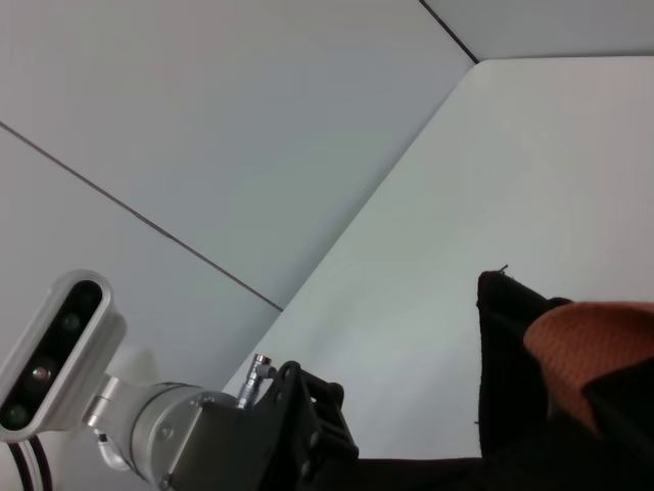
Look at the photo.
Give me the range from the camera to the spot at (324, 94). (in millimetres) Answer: Depth: 783 millimetres.
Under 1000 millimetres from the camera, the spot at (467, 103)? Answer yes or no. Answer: Yes
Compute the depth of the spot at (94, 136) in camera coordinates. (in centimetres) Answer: About 69.8 centimetres from the camera.
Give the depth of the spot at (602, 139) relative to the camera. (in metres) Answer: Somewhere near 0.524 metres.
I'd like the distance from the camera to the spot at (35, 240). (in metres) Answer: Looks like 0.708 metres.
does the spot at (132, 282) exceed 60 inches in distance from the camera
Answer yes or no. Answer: No
